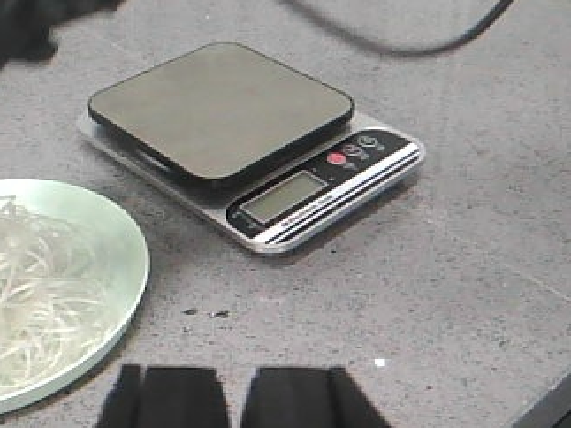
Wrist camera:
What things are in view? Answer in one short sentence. A digital scale, a pale green plate of thin white strands, a dark cable and dark gripper fingers are in view on a speckled grey surface.
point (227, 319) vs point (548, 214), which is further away point (548, 214)
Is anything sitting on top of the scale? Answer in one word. No
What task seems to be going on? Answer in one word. Weighing
